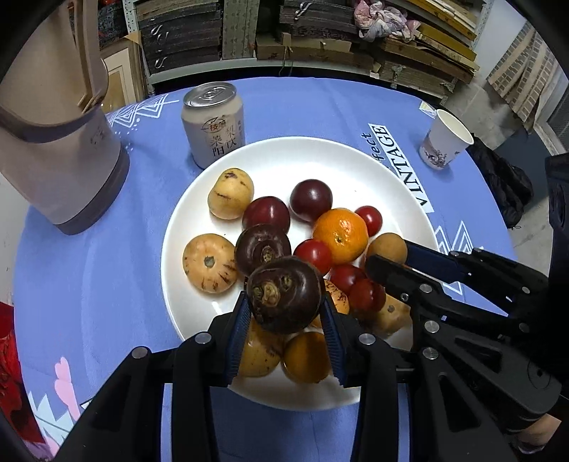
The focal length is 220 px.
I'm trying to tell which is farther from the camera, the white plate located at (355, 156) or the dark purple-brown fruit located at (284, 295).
white plate
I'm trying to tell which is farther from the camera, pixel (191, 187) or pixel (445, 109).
pixel (445, 109)
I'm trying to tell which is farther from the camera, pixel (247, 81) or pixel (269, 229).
pixel (247, 81)
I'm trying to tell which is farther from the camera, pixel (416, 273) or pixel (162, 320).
pixel (162, 320)
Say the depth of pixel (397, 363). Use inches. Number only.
2.6
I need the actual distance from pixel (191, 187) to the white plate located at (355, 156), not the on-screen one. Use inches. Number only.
6.8
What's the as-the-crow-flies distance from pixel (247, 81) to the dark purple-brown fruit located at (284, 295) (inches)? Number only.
15.4
